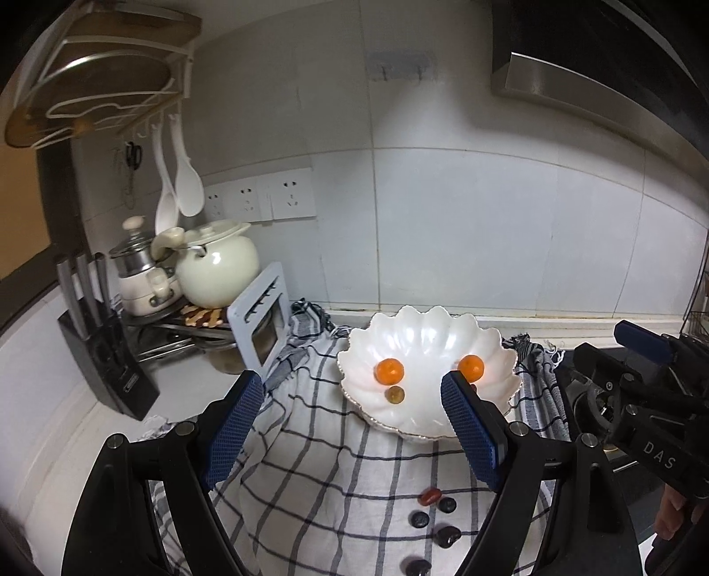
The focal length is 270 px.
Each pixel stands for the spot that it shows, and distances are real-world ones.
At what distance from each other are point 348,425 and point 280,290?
0.908 feet

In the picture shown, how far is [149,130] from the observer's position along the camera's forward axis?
0.32 m

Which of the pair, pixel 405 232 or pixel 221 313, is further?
pixel 405 232

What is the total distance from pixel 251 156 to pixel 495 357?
1.857 feet

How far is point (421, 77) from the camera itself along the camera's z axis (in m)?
0.31

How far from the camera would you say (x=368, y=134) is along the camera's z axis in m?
0.38

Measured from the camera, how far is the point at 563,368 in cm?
33.3

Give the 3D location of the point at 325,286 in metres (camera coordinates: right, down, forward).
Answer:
(-0.053, -0.030, 0.550)

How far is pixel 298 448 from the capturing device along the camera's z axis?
34.2cm

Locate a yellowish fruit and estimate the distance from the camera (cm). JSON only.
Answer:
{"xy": [393, 395], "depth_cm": 38.7}

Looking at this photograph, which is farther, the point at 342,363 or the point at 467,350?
the point at 467,350

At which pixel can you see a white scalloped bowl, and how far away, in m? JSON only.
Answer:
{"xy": [426, 337], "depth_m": 0.496}

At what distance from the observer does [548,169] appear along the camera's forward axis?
1.105 ft

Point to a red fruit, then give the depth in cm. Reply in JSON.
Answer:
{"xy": [431, 496], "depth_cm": 25.4}

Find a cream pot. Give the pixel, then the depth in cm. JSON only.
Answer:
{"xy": [217, 270], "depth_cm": 39.4}

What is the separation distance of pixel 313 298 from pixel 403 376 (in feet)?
0.82

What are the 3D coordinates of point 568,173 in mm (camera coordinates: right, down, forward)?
(386, -226, 327)

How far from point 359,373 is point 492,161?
16.25 inches

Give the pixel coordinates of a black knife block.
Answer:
(107, 368)

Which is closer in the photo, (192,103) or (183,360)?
(192,103)

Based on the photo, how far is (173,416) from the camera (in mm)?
385

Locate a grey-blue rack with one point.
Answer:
(262, 328)

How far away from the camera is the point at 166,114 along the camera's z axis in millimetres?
307
